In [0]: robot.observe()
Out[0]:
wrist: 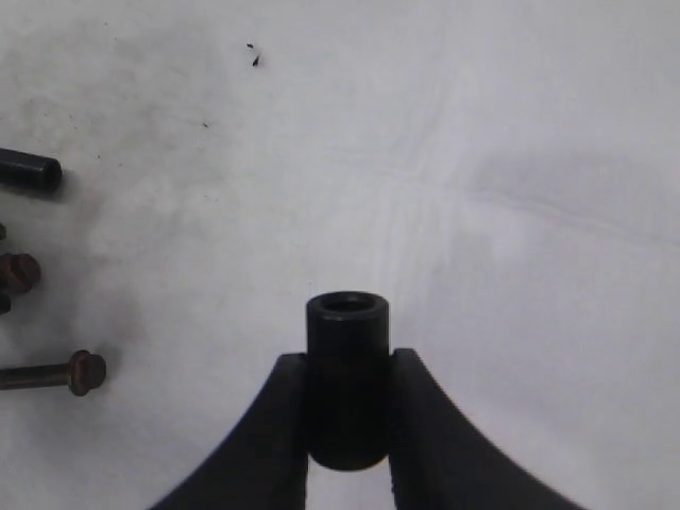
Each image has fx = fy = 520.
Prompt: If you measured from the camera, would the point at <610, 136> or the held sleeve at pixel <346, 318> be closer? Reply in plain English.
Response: Of the held sleeve at pixel <346, 318> and the point at <610, 136>, the one nearer the lens is the held sleeve at pixel <346, 318>.

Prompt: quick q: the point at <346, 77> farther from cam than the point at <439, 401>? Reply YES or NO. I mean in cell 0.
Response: YES

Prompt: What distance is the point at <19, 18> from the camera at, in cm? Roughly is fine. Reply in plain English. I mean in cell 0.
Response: The estimated depth of the point at <19, 18> from the camera is 28 centimeters.

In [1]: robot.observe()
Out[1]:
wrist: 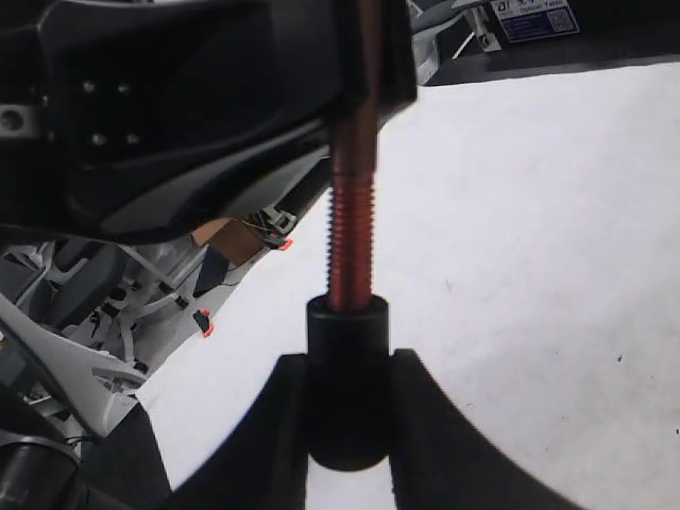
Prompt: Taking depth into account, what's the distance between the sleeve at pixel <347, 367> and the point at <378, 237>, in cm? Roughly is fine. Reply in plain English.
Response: distance from the sleeve at pixel <347, 367> to the point at <378, 237> is roughly 48 centimeters

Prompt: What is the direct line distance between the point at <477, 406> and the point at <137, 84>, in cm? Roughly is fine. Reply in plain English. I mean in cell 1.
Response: The Euclidean distance from the point at <477, 406> to the point at <137, 84> measures 32 centimeters.

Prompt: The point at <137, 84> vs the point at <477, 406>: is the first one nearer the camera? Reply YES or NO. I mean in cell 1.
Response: YES

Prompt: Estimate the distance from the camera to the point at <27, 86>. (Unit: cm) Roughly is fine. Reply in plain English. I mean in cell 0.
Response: The distance between the camera and the point at <27, 86> comes out to 27 centimeters.

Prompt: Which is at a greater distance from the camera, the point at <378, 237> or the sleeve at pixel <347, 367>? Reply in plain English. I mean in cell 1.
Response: In terms of distance to the camera, between the point at <378, 237> and the sleeve at pixel <347, 367> the larger belongs to the point at <378, 237>.

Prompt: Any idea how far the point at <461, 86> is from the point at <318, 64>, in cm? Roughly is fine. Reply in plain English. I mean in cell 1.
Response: In the real scene, the point at <461, 86> and the point at <318, 64> are separated by 66 centimeters, point to point.

